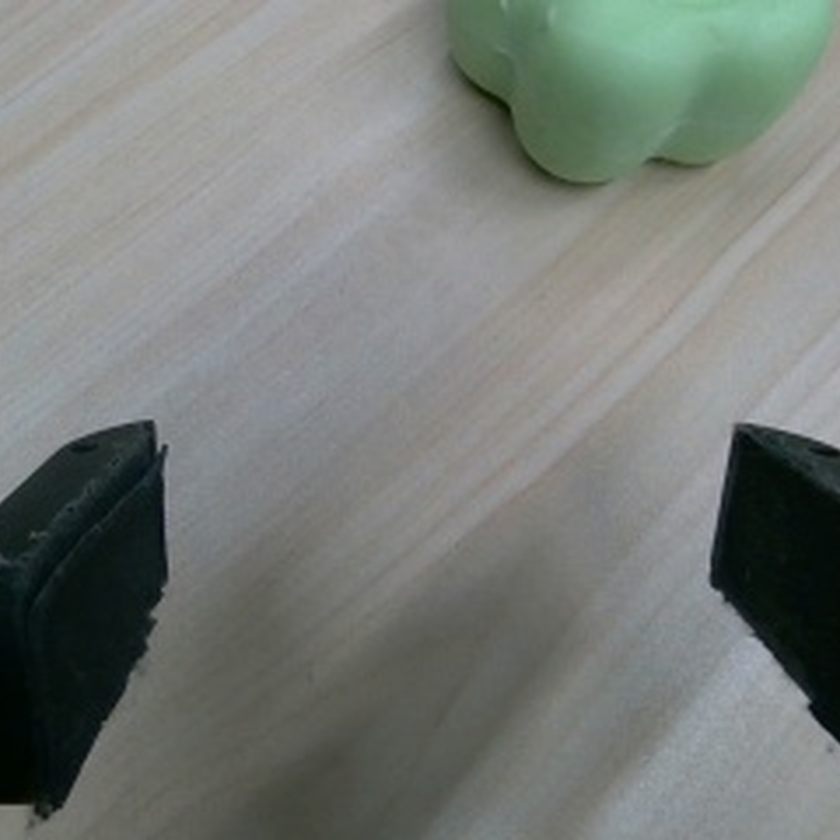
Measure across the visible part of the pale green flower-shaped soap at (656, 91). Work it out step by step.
Real size ≈ 5.2 cm
Endpoints: (491, 91), (796, 91)
Size in pixels = 796 - 491 = 305 px
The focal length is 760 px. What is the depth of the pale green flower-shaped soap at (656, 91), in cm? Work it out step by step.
Depth = focal length * real size / size in pixels = 760 * 5.2 / 305 = 13.0 cm
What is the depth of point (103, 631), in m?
0.076
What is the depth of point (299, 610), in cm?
12.5
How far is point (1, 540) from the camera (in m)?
0.068
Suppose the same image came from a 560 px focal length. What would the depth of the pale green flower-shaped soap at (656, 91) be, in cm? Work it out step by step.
Depth = focal length * real size / size in pixels = 560 * 5.2 / 305 = 9.5 cm
